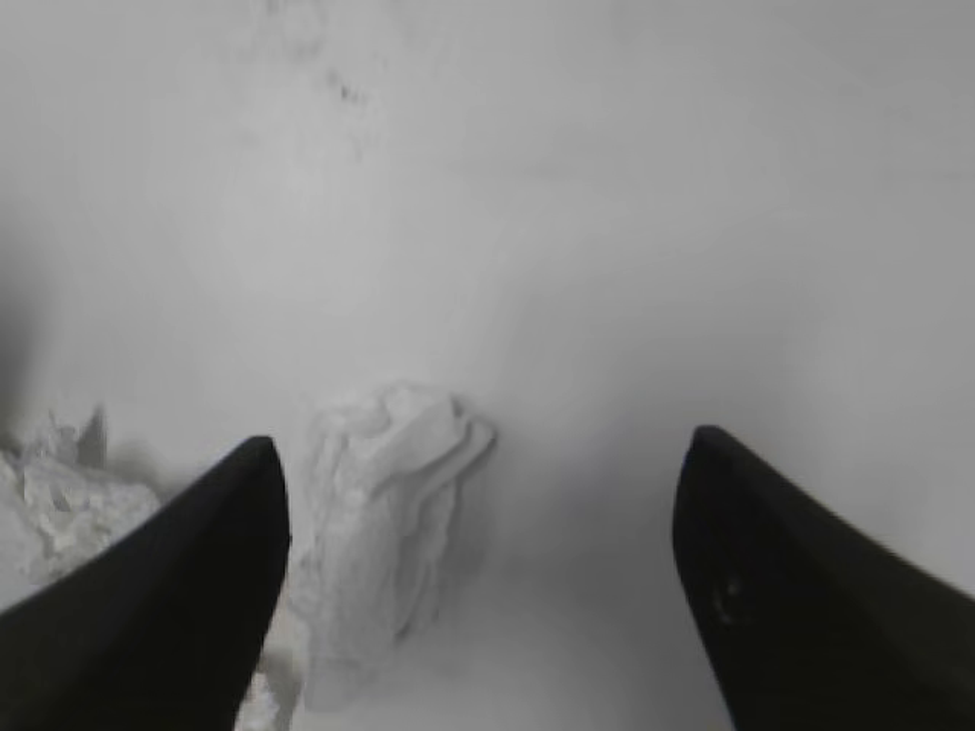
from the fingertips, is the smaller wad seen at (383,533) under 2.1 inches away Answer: No.
